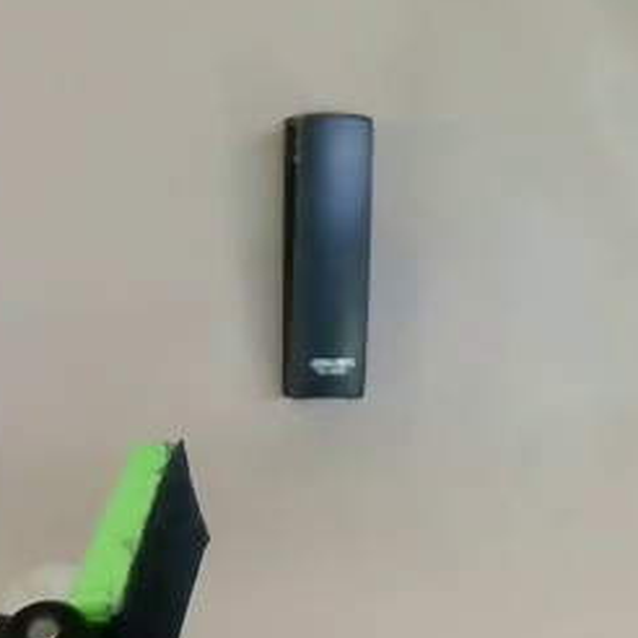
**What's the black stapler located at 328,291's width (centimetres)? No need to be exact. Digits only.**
3

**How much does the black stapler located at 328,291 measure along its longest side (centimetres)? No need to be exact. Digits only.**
11

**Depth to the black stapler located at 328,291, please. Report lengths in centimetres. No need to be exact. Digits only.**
35

